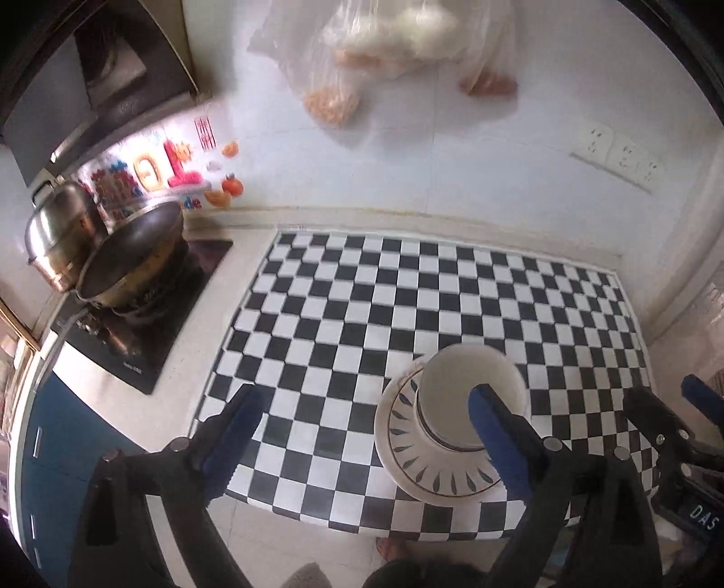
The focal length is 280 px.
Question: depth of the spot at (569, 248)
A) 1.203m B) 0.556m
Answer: B

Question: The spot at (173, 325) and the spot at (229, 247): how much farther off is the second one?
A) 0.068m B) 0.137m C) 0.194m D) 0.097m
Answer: B

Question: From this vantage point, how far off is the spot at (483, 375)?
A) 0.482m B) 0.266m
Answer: B

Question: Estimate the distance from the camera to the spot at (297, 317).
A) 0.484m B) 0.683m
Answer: A

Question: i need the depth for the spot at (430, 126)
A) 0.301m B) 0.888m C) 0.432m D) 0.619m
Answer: C

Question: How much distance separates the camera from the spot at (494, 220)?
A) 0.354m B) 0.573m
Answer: B

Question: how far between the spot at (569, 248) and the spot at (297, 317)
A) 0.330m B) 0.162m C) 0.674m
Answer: C

